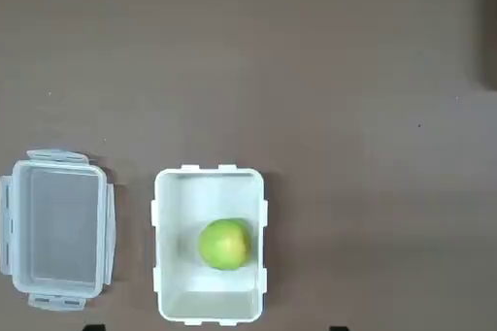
Teleop here, how wide is the green apple at [224, 243] so I can set the jaws? I need it in mm. 84 mm or so.
So how far away from us is the green apple at [224, 243] in this picture? I need it in mm. Roughly 560 mm.
